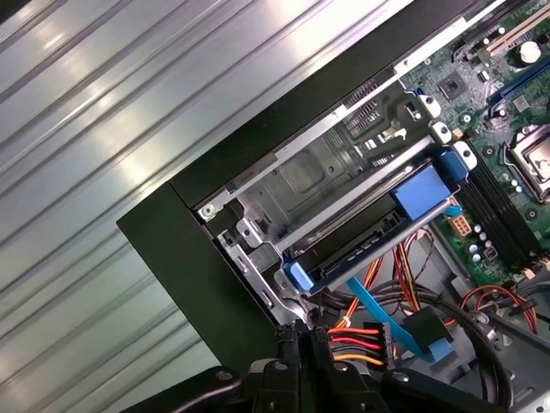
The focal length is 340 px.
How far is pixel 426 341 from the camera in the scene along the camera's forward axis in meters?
0.14

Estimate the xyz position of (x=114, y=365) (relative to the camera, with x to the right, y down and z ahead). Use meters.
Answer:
(-0.170, 0.163, 0.357)

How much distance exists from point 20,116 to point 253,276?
0.33 metres

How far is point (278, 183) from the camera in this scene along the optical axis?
346mm

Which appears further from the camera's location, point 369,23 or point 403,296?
point 369,23

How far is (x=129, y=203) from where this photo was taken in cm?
35.2

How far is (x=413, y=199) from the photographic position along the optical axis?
7.53 inches

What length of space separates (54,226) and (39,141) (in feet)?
0.29

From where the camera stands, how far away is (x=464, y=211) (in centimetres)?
33.1

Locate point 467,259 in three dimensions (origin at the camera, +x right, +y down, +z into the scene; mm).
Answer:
(192, 48, 336)

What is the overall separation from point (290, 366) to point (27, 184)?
0.36 meters

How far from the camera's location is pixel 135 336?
0.36 metres

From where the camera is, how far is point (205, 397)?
0.09 m

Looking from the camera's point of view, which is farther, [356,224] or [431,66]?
[431,66]

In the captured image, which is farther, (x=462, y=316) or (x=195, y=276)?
(x=462, y=316)

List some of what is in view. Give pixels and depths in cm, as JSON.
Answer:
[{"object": "power plug", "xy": [386, 341], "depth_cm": 18.7}, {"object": "drive cage", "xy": [309, 172], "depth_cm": 34.6}, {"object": "disk", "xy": [348, 248], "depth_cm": 19.6}, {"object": "case wall", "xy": [198, 259], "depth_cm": 17.8}]

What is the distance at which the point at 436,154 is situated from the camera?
19.4 cm

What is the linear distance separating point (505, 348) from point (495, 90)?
238mm
